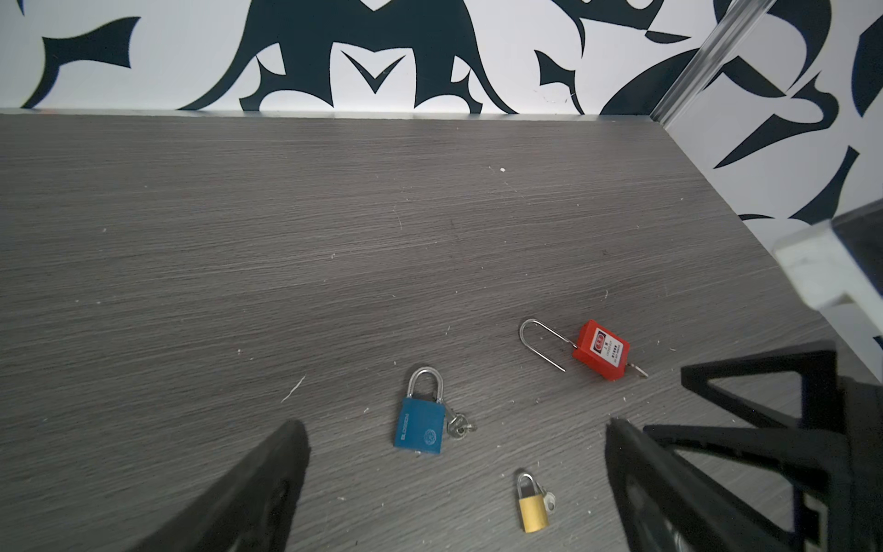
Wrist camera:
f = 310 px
<question>Of the two, the blue padlock located at (x=421, y=418) and the red padlock located at (x=599, y=349), which is closest to the camera? Answer in a sentence.</question>
<answer>Between the red padlock located at (x=599, y=349) and the blue padlock located at (x=421, y=418), the nearer to the camera turns out to be the blue padlock.</answer>
<question>Quick one: depth of the brass padlock located at (x=535, y=518) in mm? Answer in a sentence.</question>
<answer>Relative to the camera, the brass padlock located at (x=535, y=518) sits at a depth of 239 millimeters.</answer>
<question>Any idea how wide the blue padlock located at (x=421, y=418) is in mm? Answer in a sentence.</question>
<answer>The real-world width of the blue padlock located at (x=421, y=418) is close to 36 millimeters.</answer>
